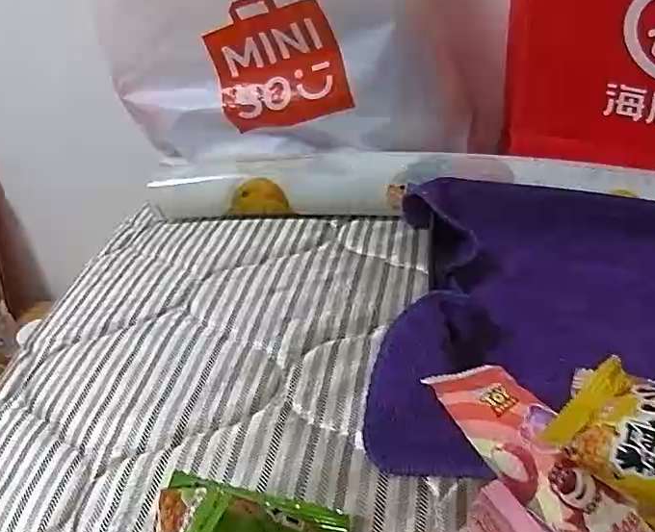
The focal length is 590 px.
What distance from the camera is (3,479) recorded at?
0.776ft

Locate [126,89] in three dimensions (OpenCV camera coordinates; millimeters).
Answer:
(-158, -143, 431)

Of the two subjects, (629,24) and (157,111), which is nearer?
(629,24)

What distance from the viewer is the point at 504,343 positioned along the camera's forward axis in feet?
0.918

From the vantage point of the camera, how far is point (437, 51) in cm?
40.6

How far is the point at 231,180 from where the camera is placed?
41.0cm

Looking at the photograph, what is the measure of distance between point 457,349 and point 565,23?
276 mm

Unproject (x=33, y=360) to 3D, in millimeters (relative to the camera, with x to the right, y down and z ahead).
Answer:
(-173, 42, 316)

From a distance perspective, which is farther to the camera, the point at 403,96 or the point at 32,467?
the point at 403,96

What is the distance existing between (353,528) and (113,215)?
54.2cm

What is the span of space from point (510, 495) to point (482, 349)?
93 millimetres

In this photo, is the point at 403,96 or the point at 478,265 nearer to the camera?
the point at 478,265

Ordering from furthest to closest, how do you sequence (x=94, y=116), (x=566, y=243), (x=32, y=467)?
(x=94, y=116) → (x=566, y=243) → (x=32, y=467)

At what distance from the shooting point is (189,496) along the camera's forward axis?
157 millimetres

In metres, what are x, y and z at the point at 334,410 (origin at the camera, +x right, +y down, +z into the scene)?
(0.003, 0.063, 0.256)

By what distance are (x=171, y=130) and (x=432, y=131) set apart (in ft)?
0.618

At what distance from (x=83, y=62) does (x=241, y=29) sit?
0.875 feet

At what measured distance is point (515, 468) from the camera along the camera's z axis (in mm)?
168

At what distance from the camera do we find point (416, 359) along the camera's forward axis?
0.725 feet

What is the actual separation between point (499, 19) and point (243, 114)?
0.235 m

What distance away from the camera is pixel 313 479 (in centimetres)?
22.1

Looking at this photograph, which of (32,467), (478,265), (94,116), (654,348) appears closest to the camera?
(32,467)

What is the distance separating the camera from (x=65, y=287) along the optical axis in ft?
2.347
